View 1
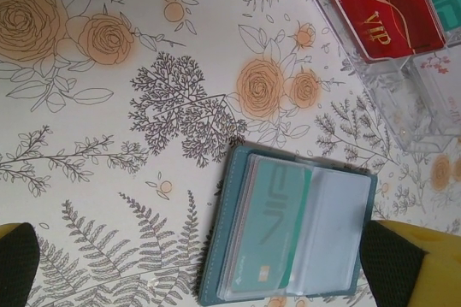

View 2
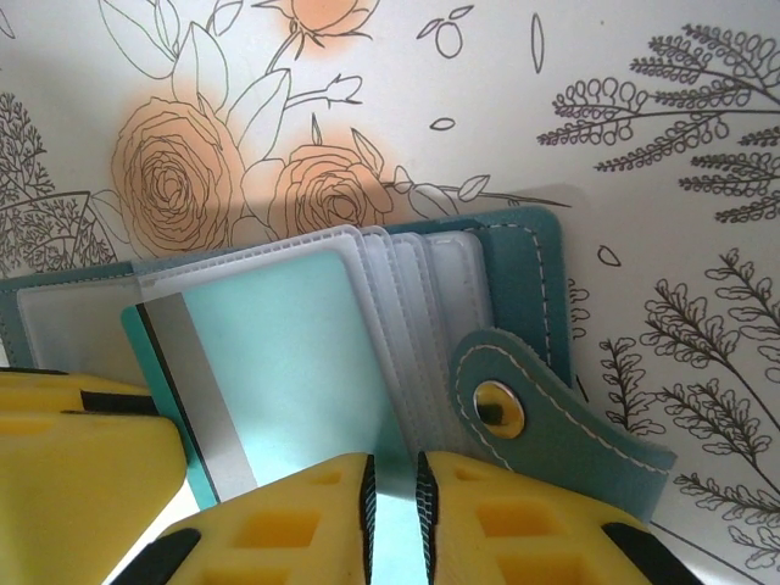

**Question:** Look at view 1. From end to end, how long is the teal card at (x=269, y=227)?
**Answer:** Estimated 9.0 cm.

